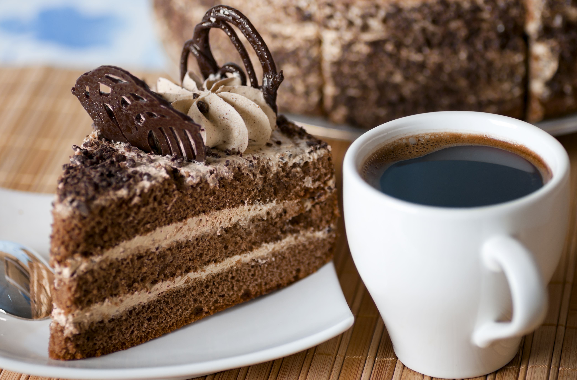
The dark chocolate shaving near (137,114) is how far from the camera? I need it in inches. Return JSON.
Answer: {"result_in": 11.4}
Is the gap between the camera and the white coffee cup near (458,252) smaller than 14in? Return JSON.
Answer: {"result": true}
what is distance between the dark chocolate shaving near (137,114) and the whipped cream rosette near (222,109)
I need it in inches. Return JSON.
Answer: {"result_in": 1.1}
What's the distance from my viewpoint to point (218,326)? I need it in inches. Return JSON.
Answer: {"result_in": 11.9}
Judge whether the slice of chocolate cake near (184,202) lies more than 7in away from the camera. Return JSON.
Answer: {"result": true}
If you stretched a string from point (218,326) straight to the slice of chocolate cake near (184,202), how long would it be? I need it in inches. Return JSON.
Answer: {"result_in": 1.8}
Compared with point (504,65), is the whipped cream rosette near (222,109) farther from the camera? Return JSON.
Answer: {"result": false}
